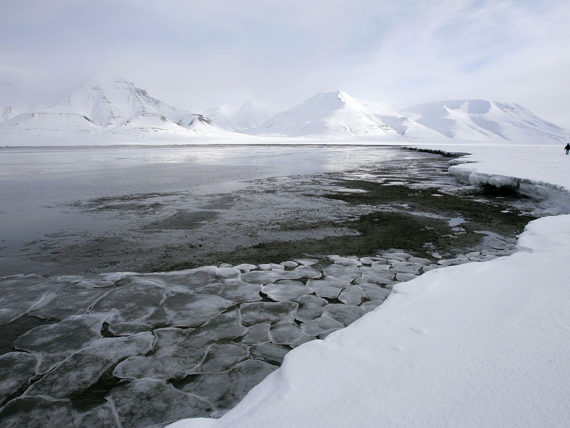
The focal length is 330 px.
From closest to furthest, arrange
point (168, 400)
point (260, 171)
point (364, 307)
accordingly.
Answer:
1. point (168, 400)
2. point (364, 307)
3. point (260, 171)

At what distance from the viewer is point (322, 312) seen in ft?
11.6

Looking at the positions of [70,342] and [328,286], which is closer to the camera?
[70,342]

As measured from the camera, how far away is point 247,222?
726 cm

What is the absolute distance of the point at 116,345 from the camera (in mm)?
2946

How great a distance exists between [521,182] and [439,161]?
1623 centimetres

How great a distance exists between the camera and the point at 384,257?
5.12m

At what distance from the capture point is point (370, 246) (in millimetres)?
5692

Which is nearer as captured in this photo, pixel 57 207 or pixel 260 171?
pixel 57 207

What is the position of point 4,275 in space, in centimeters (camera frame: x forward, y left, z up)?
(446, 381, -83)

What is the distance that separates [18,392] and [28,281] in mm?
2327

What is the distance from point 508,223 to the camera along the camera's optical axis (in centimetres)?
709

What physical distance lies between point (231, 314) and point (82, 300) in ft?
5.80

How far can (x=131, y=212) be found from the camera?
8.14 meters

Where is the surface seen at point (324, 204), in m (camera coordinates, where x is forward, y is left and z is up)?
(9.24, -1.09, 0.27)

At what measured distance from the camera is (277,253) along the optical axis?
5432mm

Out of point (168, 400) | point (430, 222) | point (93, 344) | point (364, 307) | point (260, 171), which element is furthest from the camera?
point (260, 171)

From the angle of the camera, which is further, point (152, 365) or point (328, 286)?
point (328, 286)

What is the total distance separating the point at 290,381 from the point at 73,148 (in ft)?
235

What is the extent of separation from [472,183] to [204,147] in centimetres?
5347

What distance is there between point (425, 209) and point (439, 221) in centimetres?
119

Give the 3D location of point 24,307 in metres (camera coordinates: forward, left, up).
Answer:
(3.60, 2.85, -1.02)

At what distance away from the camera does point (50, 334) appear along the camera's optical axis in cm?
312
